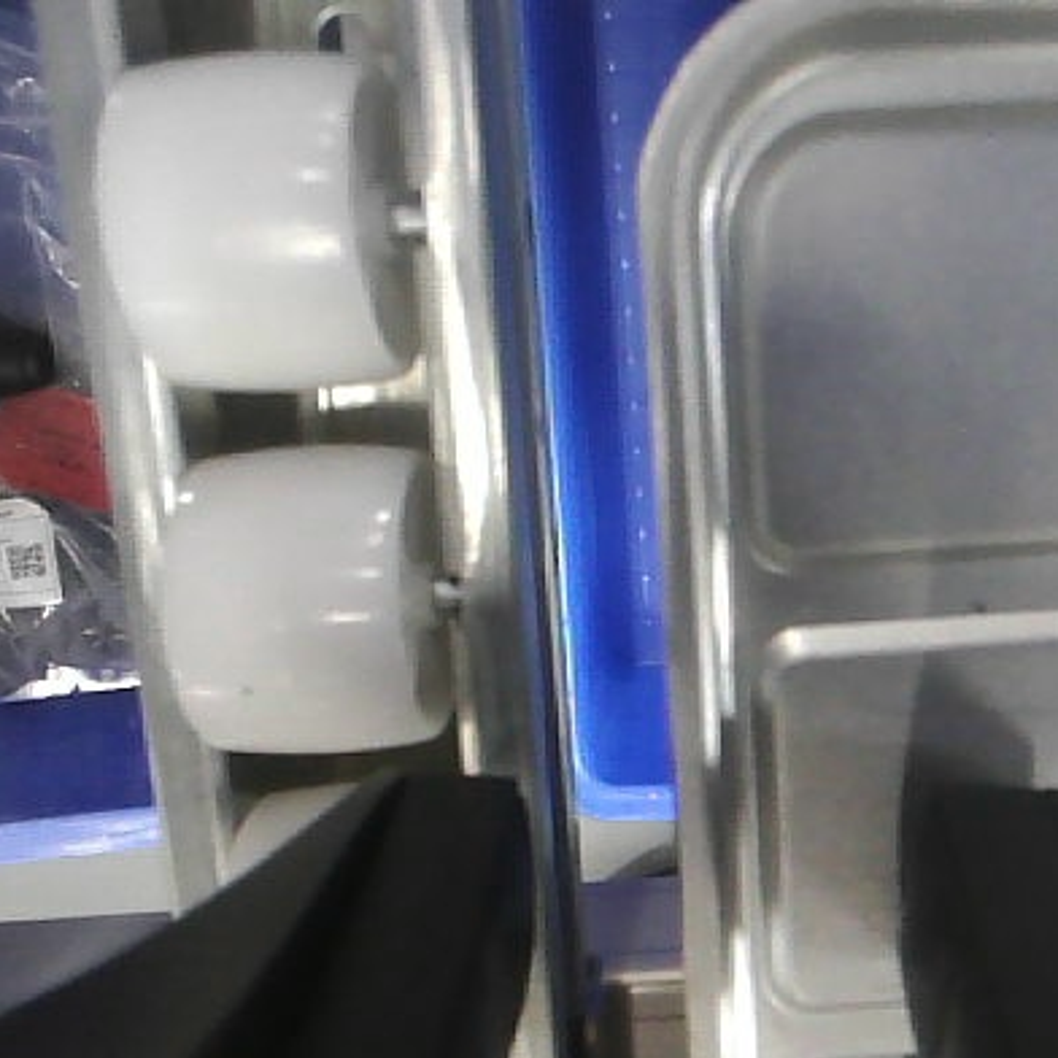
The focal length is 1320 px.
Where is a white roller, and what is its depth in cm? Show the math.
Pixel: (246, 182)
Opposite edges: (237, 56), (267, 386)
Size in pixels = √((267 - 237)² + (386 - 56)²) = 331 px
Real size ≈ 3.1 cm
Distance = focal length · real size / size in pixels = 1320 · 3.1 / 331 = 12.4 cm
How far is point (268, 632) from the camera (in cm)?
13.0
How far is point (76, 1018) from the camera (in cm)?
7.3
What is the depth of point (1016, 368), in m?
0.115
